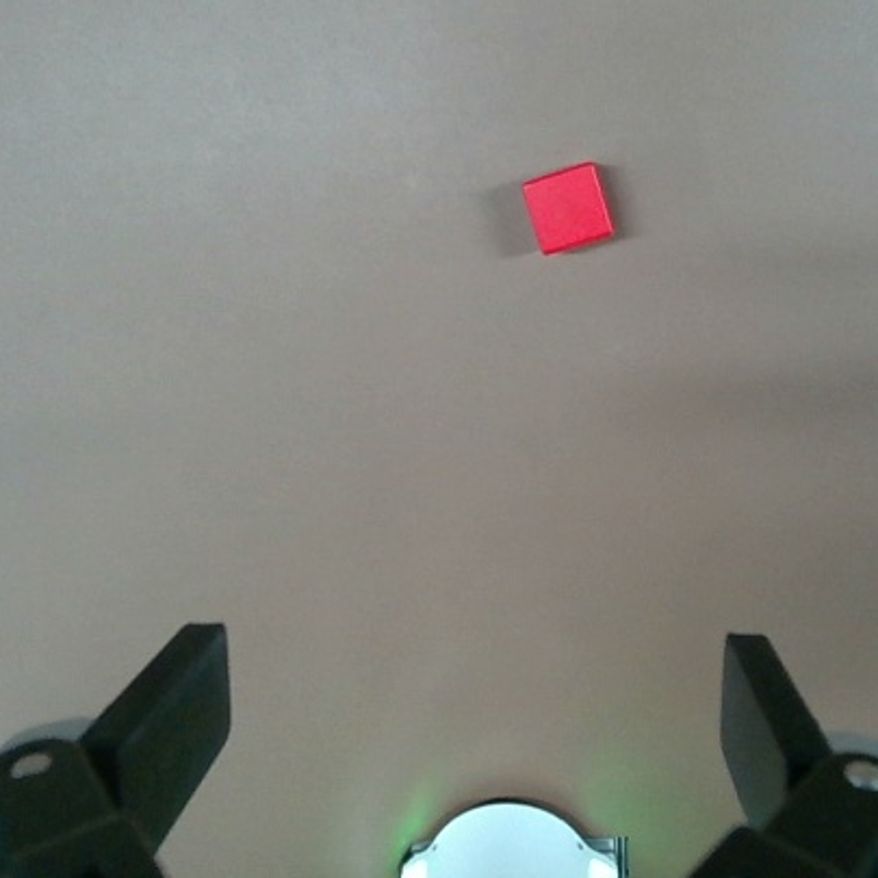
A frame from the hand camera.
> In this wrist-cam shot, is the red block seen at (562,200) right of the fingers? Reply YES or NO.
YES
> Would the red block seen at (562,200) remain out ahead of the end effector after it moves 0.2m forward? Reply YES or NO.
YES
